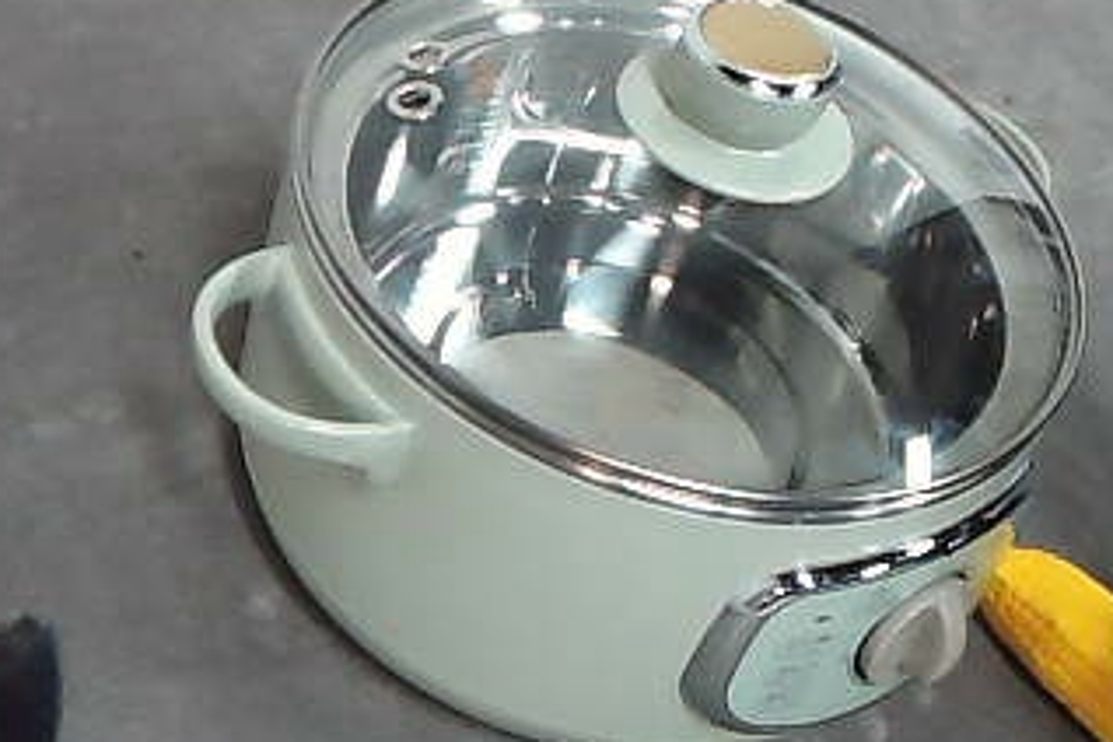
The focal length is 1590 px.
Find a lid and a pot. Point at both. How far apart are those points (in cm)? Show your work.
Lid: pixel (883, 285), depth ~ 54.1 cm
Pot: pixel (649, 376), depth ~ 58.4 cm
Offset in the image plane ~ 8.5 cm
Depth offset = 58.4 - 54.1 = 4.3 cm
Total distance = sqrt(offset in the image plane**2 + depth offset**2) = sqrt(8.5**2 + 4.3**2) = 9.5 cm
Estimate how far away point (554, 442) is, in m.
0.387
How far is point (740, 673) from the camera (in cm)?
42.6
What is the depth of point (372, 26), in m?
0.487
